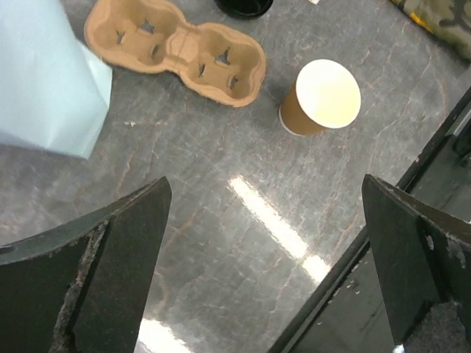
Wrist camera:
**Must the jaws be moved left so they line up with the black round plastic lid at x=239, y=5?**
Yes.

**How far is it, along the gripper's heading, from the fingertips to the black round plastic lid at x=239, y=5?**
39 centimetres.

